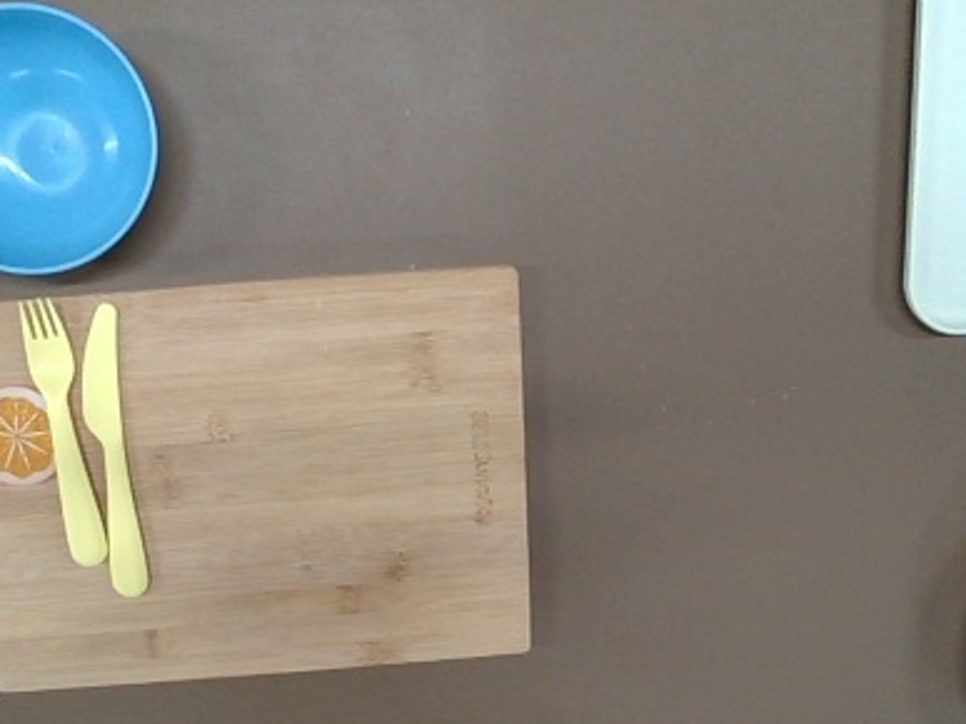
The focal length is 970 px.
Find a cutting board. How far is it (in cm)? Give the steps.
Location: (300, 478)
Endpoints: (237, 286), (263, 672)
Size in the image = √((263 − 237)² + (672 − 286)²) = 387 px
True size ≈ 23.5 cm
Distance = focal length × true size ÷ size in the image = 970 × 23.5 ÷ 387 = 58.9 cm
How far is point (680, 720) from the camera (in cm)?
62.4
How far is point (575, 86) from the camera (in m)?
0.549
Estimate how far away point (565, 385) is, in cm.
58.1
